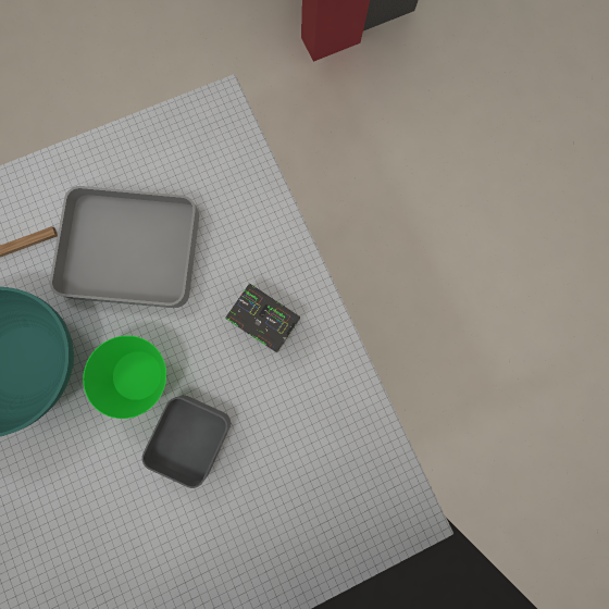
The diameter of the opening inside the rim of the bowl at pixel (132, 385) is 11.7 cm.
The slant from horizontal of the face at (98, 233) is 0 deg.
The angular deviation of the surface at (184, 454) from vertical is 90 deg.
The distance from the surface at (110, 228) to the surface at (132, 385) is 26.1 cm.
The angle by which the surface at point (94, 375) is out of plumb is 24 deg.
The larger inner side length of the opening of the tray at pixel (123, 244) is 20.2 cm.
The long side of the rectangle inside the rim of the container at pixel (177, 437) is 10.7 cm.
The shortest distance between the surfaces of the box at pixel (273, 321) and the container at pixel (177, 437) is 12.4 cm.
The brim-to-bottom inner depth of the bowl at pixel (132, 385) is 4.8 cm.
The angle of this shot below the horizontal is 82 deg.
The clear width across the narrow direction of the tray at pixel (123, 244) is 17.3 cm.
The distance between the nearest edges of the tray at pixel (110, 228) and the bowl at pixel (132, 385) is 5.8 cm.
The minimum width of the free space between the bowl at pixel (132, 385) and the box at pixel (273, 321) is 10.6 cm.
